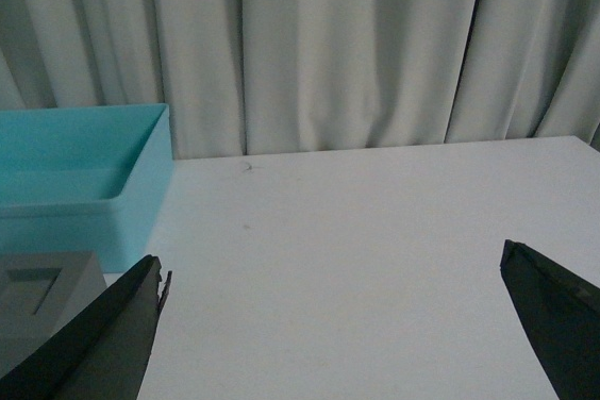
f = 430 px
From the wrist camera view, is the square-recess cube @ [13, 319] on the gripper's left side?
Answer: Yes.
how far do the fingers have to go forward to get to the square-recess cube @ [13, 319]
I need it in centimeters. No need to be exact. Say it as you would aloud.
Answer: Fourteen centimetres.
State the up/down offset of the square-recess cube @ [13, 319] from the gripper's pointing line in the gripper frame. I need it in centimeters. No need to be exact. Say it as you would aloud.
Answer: Nineteen centimetres down.
